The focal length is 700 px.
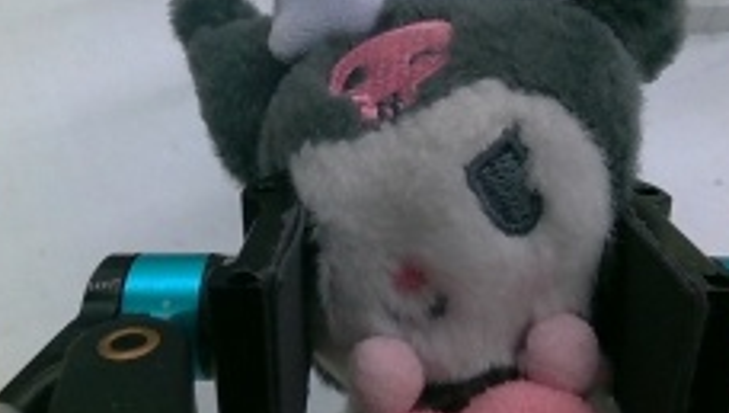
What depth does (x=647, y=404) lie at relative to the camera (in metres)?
0.079

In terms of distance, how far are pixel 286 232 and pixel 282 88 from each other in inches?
0.82

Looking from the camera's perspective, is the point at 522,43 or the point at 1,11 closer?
the point at 522,43

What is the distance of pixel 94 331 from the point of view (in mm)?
71

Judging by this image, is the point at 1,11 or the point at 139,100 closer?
the point at 139,100

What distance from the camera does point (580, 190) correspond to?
8.0cm

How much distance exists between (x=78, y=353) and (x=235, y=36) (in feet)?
0.179

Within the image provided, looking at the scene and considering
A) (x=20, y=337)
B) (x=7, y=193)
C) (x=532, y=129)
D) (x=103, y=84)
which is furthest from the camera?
(x=103, y=84)

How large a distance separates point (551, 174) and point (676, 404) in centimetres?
2.8

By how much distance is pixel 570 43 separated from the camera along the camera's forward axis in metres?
0.080

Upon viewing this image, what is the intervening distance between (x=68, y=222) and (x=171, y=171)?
0.122 feet

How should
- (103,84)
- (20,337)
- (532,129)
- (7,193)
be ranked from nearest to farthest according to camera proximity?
1. (532,129)
2. (20,337)
3. (7,193)
4. (103,84)

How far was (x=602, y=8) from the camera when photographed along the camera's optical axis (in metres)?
0.089

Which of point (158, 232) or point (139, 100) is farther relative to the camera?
point (139, 100)

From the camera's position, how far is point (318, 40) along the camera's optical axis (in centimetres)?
9.1

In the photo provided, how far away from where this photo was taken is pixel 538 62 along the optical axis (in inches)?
3.10

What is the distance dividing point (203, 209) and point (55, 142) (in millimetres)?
63

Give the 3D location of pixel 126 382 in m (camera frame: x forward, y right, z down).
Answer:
(0.064, -0.022, 0.016)

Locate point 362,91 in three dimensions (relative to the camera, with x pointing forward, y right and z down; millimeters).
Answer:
(84, 0, -14)

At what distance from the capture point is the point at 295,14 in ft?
0.302

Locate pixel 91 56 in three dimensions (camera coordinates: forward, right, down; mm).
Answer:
(268, -105, -58)

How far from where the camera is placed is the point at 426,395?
8.4 centimetres

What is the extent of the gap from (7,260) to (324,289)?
0.178m
